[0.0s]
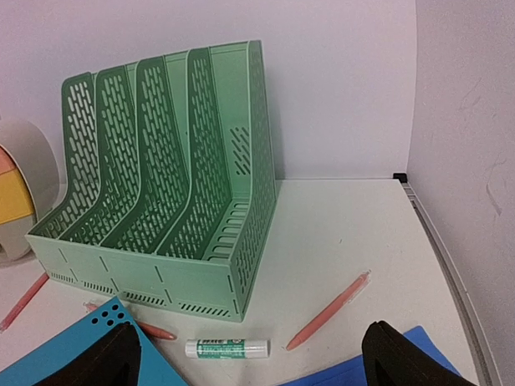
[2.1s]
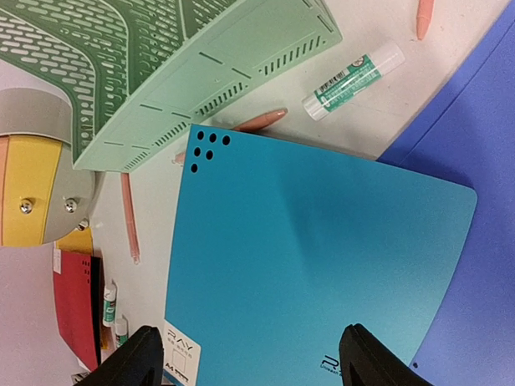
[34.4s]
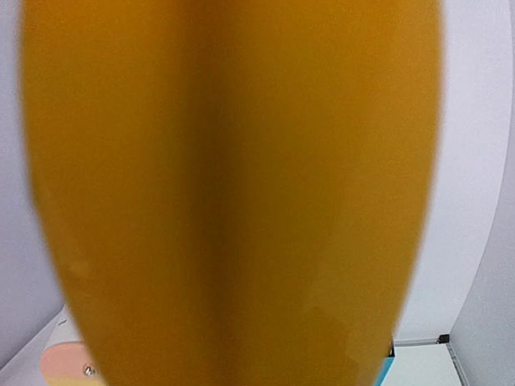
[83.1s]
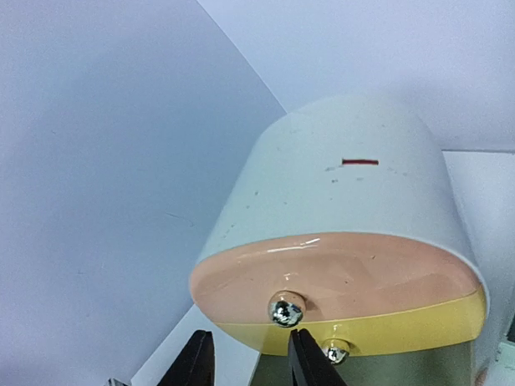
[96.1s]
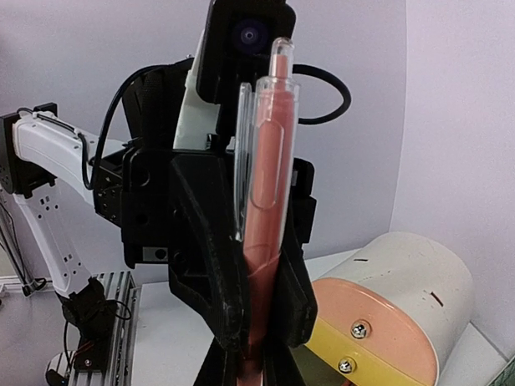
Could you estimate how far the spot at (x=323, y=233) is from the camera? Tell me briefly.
I'd say 0.761 metres.

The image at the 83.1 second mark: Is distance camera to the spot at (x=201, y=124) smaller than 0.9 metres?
yes

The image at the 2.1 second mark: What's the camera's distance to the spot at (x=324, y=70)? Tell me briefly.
The depth is 0.210 metres.

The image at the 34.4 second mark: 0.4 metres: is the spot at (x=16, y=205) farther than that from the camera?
yes

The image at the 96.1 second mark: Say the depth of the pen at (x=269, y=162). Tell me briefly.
Depth: 0.070 metres.

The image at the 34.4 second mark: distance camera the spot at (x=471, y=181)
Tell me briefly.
Depth: 0.491 metres.

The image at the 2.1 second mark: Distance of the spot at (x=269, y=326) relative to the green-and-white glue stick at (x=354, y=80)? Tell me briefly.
Looks like 0.198 metres.

